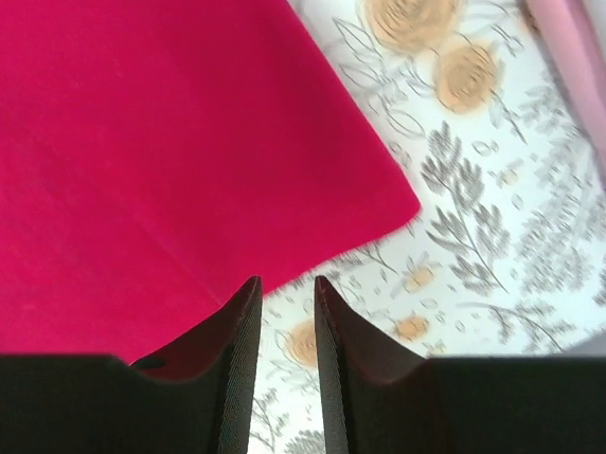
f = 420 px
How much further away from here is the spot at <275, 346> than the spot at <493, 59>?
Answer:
The spot at <275, 346> is more remote from the camera than the spot at <493, 59> by 6.6 centimetres.
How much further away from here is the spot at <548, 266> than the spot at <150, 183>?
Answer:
The spot at <548, 266> is more remote from the camera than the spot at <150, 183> by 5.6 centimetres.
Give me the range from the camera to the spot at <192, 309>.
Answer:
The camera depth at the spot at <192, 309> is 22.1 centimetres.
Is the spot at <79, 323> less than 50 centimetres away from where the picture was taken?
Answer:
Yep.
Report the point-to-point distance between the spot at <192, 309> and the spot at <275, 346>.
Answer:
The Euclidean distance from the spot at <192, 309> to the spot at <275, 346> measures 5.6 centimetres.
